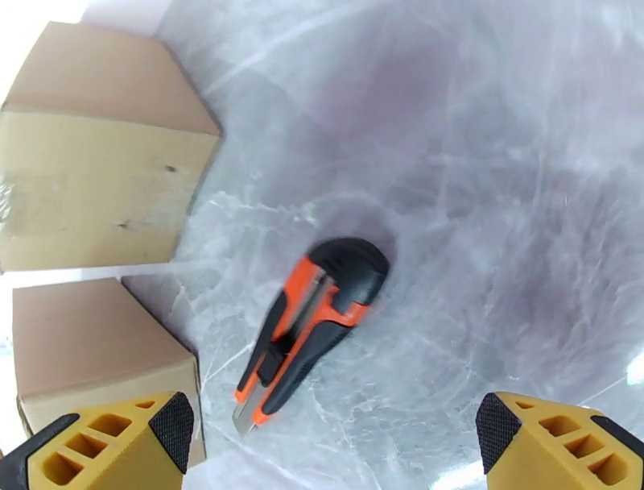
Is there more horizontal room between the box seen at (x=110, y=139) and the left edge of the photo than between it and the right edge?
No
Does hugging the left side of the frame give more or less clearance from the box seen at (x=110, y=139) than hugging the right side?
Less
